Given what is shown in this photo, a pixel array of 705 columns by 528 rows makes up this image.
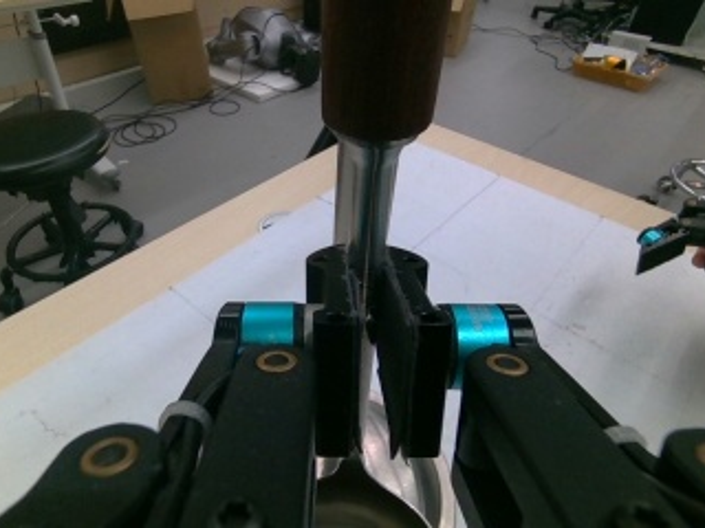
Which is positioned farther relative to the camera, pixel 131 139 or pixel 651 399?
pixel 131 139

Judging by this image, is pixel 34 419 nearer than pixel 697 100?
Yes

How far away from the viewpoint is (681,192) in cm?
181.7

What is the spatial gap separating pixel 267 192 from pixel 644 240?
387 millimetres

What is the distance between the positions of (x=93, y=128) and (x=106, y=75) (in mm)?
1630

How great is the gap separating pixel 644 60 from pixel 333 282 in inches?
121.95

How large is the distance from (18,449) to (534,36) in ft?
11.894

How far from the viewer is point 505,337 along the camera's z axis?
0.270 ft

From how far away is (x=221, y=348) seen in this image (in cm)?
8.2

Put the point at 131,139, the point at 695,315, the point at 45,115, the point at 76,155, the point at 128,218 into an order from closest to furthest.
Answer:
the point at 695,315 < the point at 76,155 < the point at 45,115 < the point at 128,218 < the point at 131,139

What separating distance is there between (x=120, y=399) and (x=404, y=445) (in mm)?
315

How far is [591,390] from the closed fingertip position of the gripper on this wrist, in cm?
33.2

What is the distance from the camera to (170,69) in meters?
2.096

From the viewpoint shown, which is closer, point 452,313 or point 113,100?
point 452,313

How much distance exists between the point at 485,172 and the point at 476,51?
2.647 metres

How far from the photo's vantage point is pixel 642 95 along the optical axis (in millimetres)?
2516

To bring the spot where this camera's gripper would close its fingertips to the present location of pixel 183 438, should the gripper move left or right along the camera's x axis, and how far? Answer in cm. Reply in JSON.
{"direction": "left", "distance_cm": 2.2}

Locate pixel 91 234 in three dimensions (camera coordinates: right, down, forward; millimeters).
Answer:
(-735, -84, 1289)

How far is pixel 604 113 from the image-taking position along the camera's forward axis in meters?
2.322

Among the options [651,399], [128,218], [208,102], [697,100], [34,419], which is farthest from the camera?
[697,100]

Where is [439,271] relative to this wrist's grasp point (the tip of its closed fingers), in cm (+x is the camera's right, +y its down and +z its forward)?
(8.2, 0.0, 35.4)

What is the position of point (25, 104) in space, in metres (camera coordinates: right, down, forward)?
(-1.452, -0.711, 2.002)

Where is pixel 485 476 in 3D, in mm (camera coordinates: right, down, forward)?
(19, 31, 72)

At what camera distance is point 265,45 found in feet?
7.701

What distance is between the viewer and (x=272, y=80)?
7.799ft

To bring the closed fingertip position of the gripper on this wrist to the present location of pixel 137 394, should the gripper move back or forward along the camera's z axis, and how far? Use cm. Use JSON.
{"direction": "forward", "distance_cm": 22.6}

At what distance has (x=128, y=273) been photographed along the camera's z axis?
442 millimetres
